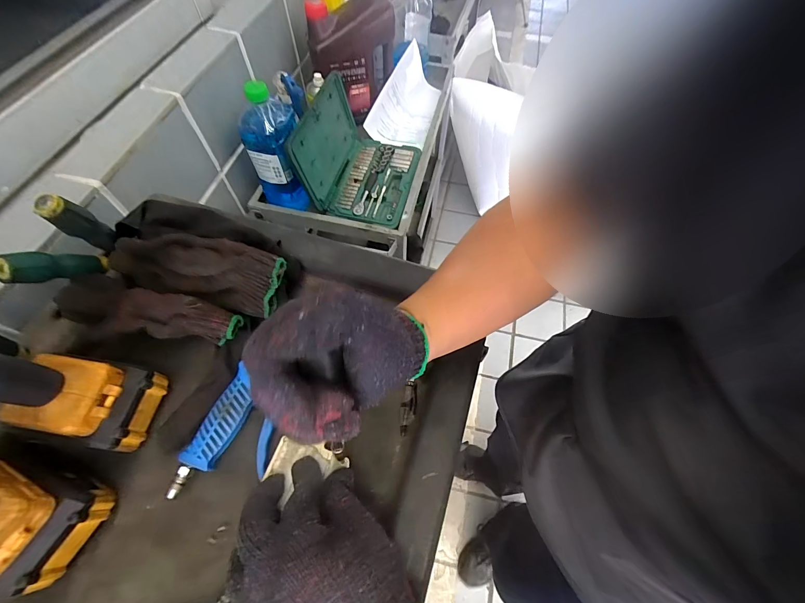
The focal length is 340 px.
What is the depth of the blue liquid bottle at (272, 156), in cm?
70.2
